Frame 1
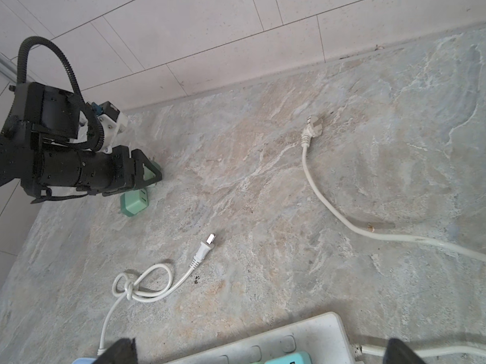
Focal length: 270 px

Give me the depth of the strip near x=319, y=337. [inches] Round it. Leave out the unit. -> 12
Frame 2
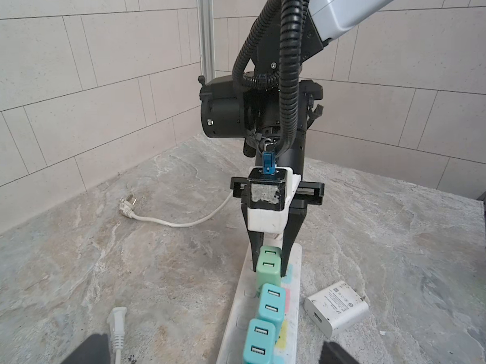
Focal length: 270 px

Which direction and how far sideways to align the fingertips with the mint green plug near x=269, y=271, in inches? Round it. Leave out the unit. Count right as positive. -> 2
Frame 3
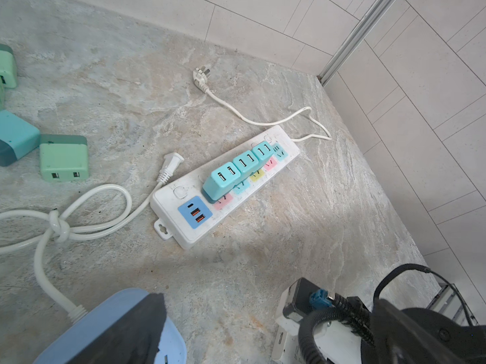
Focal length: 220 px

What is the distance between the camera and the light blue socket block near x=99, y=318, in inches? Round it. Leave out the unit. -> 7
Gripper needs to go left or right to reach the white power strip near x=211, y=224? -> left
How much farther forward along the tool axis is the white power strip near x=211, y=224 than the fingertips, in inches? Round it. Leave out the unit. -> 7
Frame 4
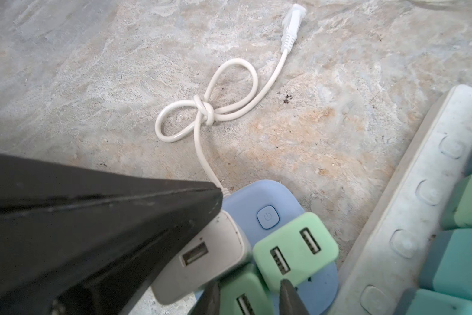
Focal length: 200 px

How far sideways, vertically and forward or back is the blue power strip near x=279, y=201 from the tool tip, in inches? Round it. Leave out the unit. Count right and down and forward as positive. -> (1, 0, 2)
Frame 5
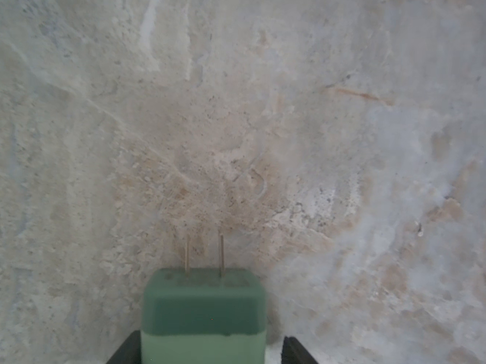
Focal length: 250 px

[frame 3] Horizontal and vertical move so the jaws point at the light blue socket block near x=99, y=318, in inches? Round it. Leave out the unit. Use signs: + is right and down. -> (-6, 4)
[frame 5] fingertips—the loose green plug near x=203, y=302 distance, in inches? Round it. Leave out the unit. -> 1
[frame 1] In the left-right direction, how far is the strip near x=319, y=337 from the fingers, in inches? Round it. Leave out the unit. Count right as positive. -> 3
